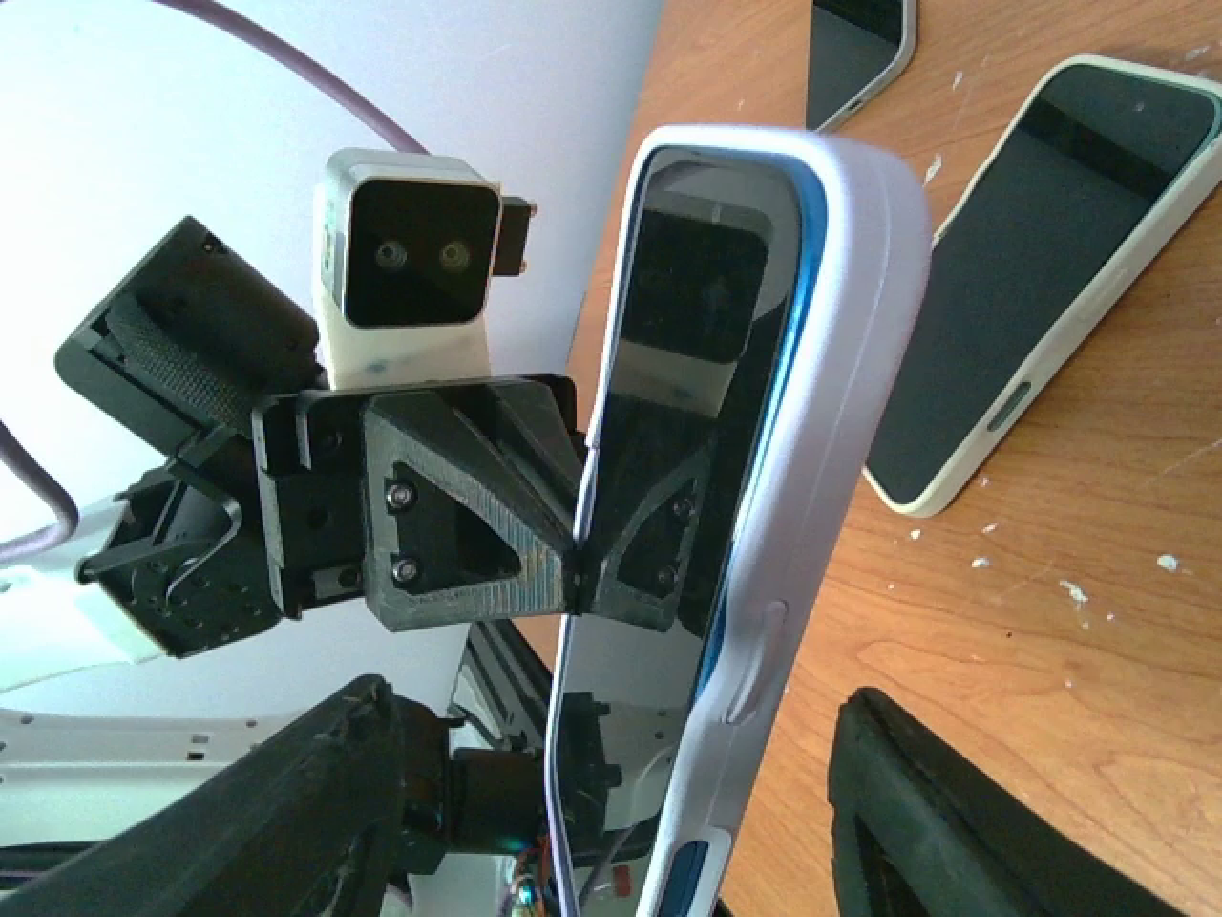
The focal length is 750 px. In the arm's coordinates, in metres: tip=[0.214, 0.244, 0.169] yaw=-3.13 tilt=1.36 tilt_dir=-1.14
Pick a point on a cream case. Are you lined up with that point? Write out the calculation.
Cream case: at (1032, 268)
Where the gripper would land, going straight down: (717, 724)
Error right in the picture ~ 0.006 m
Error up in the picture ~ 0.157 m
Picture right, in the arm's axes = (cos(yaw), sin(yaw)) = (cos(-3.13), sin(-3.13)) = (-1.000, -0.012)
Picture up, in the arm's axes = (-sin(yaw), cos(yaw)) = (0.012, -1.000)
Move = error right * picture right + error up * picture up = 0.006 * (-1.000, -0.012) + 0.157 * (0.012, -1.000) = (-0.004, -0.157) m
Target = tip + move = (0.214, 0.244) + (-0.004, -0.157) = (0.210, 0.087) m
Length of the move = sqrt((-0.004)**2 + (-0.157)**2) = 0.157 m
Lined up (within 0.02 m)? 0.157 >= 0.02, so no
